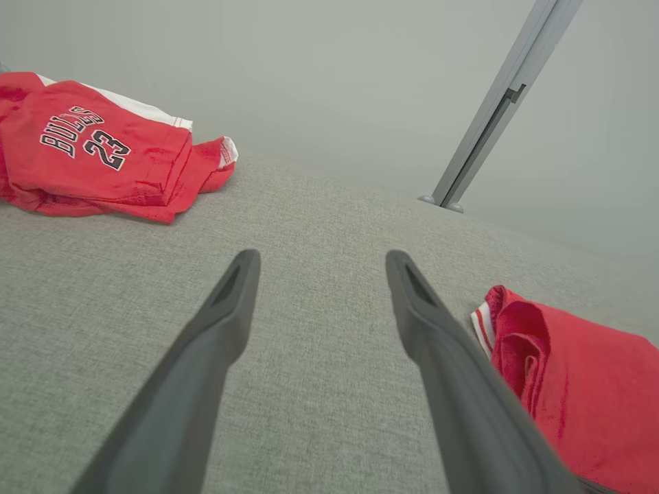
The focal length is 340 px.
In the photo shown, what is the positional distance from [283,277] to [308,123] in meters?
0.502

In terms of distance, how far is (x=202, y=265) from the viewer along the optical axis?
0.802 feet

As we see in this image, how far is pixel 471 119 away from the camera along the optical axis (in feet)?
2.058

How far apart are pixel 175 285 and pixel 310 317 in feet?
0.305

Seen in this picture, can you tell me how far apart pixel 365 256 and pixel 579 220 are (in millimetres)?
683

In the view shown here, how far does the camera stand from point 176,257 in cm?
24.4

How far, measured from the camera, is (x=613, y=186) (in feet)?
2.196

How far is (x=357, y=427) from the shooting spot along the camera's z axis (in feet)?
0.618

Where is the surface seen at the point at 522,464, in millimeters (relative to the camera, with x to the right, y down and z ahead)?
(31, 35, 52)

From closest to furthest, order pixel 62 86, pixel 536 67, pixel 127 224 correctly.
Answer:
1. pixel 127 224
2. pixel 62 86
3. pixel 536 67

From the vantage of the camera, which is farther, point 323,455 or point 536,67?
point 536,67

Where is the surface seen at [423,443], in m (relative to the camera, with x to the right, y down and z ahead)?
(0.054, 0.112, 0.191)

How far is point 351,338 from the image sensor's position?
0.753 ft

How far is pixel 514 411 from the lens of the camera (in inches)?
2.35

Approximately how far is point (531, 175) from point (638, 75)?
236 mm

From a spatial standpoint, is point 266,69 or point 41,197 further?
point 266,69

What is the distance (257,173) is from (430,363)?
329 millimetres

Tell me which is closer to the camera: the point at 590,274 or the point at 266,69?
the point at 590,274

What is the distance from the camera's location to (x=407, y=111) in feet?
2.081

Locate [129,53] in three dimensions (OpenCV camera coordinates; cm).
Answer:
(-39.1, -37.9, 63.6)

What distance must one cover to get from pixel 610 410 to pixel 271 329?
217 millimetres

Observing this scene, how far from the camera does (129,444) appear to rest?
0.175 feet

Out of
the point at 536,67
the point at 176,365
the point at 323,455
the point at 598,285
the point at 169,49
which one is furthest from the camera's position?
the point at 169,49
